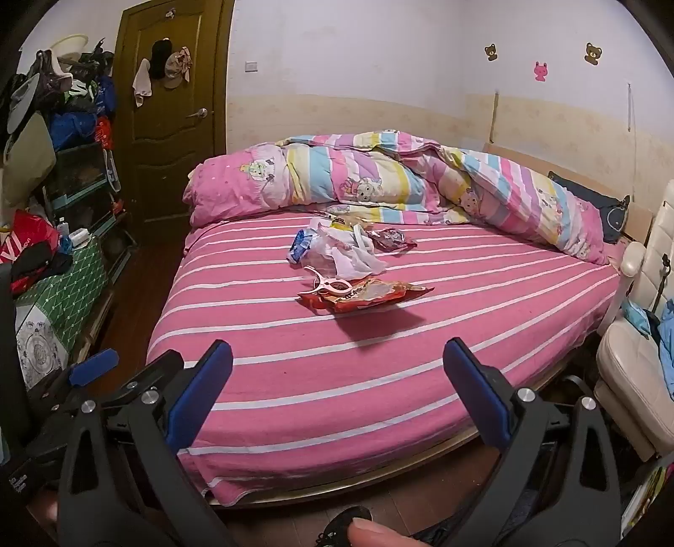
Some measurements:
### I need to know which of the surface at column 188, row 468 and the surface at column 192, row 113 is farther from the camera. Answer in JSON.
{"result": "surface at column 192, row 113"}

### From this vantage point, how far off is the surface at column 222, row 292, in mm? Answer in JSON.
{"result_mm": 459}

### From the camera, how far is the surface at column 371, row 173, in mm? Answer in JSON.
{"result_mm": 826}

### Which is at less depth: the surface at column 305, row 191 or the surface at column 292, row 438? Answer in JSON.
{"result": "surface at column 292, row 438"}

